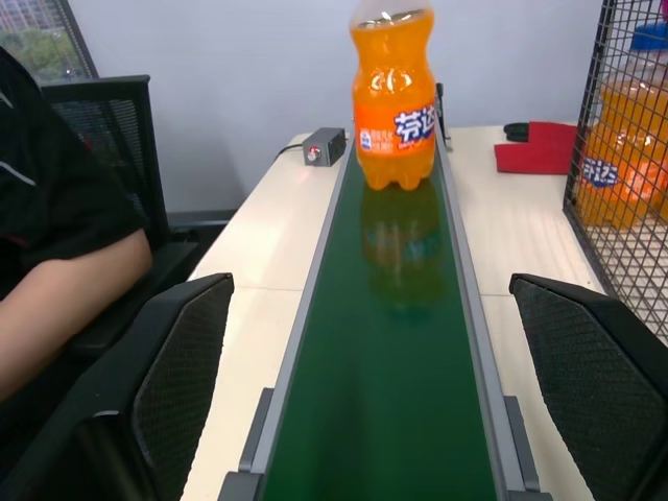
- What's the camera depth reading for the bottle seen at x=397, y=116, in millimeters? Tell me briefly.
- It's roughly 296 mm from the lens.
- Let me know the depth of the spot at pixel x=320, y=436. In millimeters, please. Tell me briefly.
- Somewhere near 155 mm.
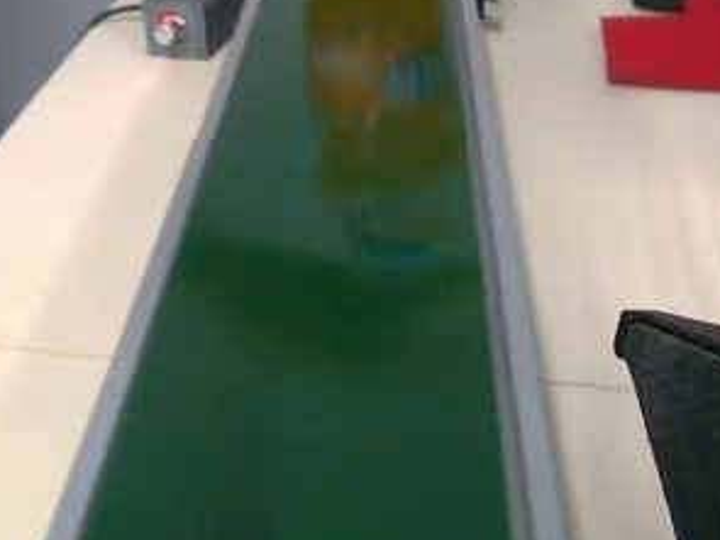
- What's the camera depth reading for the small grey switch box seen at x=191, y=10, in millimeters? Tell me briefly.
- It's roughly 541 mm from the lens.
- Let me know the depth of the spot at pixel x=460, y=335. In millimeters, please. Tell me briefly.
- Somewhere near 222 mm.
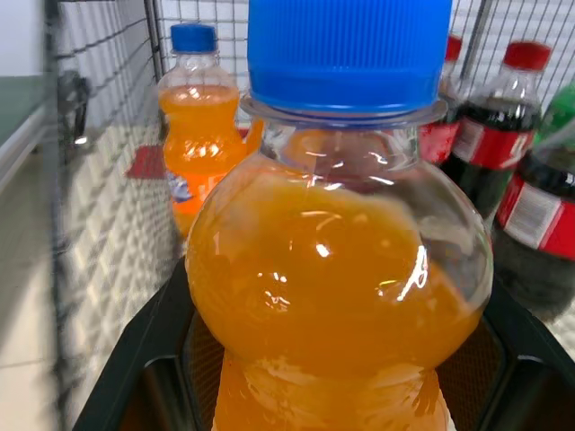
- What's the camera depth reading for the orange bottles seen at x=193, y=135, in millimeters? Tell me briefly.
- It's roughly 241 mm from the lens.
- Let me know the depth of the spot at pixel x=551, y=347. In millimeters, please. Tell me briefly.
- Somewhere near 60 mm.
